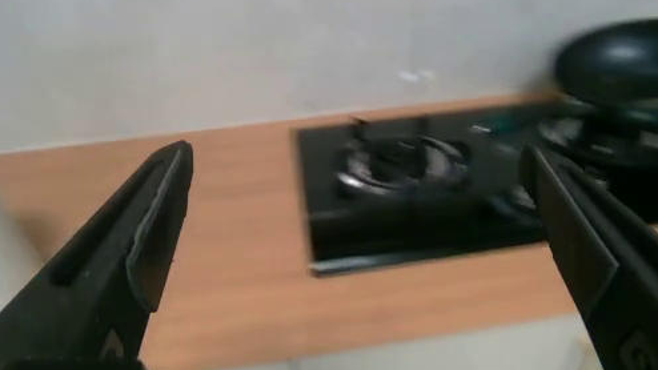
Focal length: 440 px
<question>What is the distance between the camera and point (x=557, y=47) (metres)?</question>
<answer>~1.028 m.</answer>
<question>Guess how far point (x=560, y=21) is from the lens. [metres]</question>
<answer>~1.020 m.</answer>
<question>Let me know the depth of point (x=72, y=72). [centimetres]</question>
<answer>~87.1 cm.</answer>
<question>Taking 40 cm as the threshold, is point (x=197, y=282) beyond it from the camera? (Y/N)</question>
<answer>Y.</answer>
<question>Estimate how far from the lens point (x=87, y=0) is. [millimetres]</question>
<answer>~801 mm.</answer>
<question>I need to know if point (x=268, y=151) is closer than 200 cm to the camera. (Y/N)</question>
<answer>Y.</answer>
